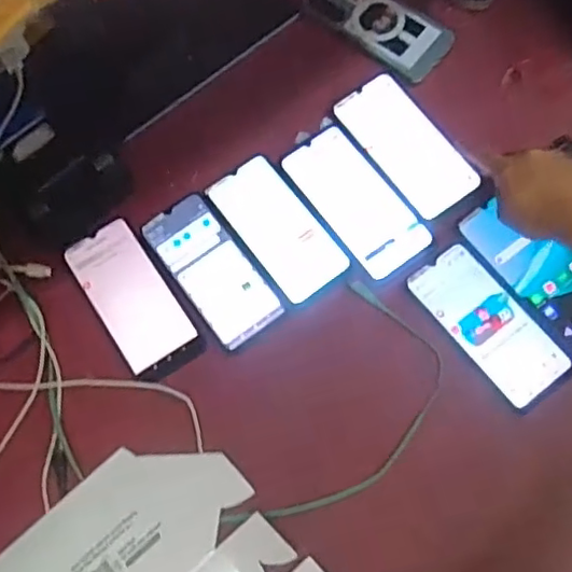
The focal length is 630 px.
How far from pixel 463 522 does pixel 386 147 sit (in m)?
0.374

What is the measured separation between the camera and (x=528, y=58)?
0.708 m

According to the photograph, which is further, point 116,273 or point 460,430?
point 116,273

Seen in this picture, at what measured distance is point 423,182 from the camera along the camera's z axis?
646 millimetres

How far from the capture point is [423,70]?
700mm

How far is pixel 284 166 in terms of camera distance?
0.657m

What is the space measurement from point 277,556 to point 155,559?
0.107m

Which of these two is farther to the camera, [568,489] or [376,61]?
[376,61]

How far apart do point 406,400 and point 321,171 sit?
0.246 m

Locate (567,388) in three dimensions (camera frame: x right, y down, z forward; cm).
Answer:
(26.1, 9.6, 57.9)

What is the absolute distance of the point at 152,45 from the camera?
77.0 cm

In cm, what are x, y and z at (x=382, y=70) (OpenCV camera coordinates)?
(10.4, -22.9, 69.7)

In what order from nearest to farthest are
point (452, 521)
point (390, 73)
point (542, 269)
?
point (452, 521) < point (542, 269) < point (390, 73)

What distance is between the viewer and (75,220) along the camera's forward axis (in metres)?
0.650

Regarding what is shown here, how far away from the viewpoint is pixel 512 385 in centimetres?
57.2

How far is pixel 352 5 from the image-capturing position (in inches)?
28.51

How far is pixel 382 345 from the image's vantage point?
592 millimetres

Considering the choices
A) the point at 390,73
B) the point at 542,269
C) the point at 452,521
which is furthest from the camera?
the point at 390,73

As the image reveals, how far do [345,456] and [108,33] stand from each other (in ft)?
1.723

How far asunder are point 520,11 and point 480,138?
6.29 inches

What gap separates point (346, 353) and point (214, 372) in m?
0.125

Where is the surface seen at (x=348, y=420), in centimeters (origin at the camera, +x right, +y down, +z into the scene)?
(5.7, 12.4, 57.2)

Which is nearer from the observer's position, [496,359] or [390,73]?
[496,359]
